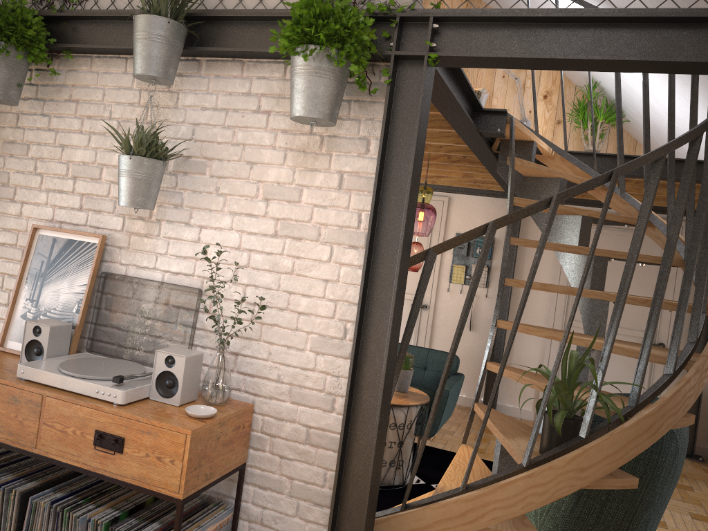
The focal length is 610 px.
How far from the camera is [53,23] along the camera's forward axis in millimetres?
2856

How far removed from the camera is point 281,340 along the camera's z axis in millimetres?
2434

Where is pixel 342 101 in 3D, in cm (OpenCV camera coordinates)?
(-4, -54, 240)

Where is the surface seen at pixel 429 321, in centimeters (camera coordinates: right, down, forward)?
(86, 93, 700)

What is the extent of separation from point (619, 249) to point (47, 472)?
5.66m

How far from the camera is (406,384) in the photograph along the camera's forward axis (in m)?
4.47

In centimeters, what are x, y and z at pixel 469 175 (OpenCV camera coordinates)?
(107, -59, 565)

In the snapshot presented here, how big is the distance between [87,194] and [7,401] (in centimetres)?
96

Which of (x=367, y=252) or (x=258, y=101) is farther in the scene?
(x=258, y=101)

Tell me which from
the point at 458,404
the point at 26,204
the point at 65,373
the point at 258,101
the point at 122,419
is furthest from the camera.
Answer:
the point at 458,404

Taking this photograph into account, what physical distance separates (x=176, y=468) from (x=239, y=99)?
1.44 meters

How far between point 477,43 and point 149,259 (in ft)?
5.31

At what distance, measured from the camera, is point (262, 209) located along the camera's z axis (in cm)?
249

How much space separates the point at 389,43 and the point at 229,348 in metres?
1.36

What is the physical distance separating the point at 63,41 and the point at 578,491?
136 inches

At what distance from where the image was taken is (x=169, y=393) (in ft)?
7.53

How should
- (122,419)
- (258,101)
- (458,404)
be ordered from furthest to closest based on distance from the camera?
(458,404) > (258,101) > (122,419)

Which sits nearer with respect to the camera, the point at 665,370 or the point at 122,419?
the point at 122,419

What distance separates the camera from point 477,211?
6.91 metres

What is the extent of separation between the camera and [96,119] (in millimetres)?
2798

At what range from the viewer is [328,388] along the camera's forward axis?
7.74 feet

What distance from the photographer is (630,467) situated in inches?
127

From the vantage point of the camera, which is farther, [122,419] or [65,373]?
[65,373]
